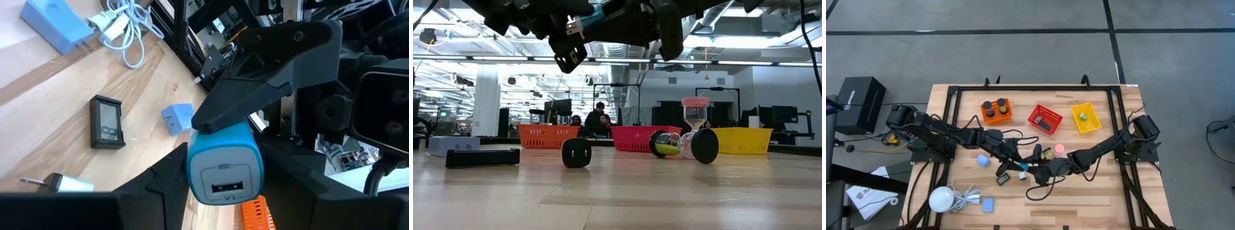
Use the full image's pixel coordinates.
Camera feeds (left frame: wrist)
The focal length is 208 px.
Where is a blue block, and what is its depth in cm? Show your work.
Pixel: (177, 118)
Edge pixels: (174, 104), (185, 131)
Size in pixels = sqrt((185 - 174)**2 + (131 - 104)**2) = 29 px
Actual size ~ 4.7 cm
Depth = focal length * actual size / size in pixels = 208 * 4.7 / 29 = 33.7 cm
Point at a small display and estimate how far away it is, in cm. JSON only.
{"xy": [104, 121], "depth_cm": 24.2}
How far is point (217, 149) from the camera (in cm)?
8.0
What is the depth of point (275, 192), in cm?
8.4
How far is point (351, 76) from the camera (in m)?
0.128
